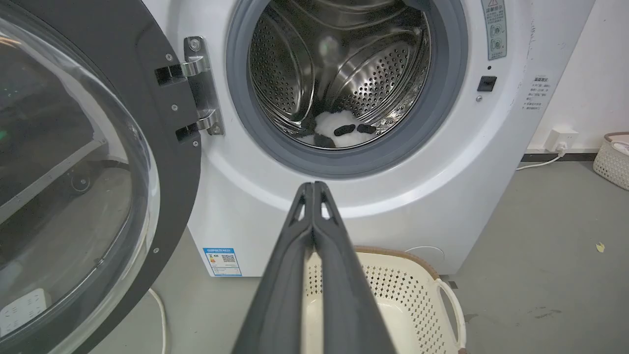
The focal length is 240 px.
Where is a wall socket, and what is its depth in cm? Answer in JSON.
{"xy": [564, 135], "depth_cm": 101.3}
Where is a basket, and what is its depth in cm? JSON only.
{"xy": [407, 285], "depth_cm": 54.1}
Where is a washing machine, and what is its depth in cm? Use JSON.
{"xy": [169, 95], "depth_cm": 30.2}
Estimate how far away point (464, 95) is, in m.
0.377
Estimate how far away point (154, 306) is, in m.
0.578
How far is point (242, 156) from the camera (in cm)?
44.0
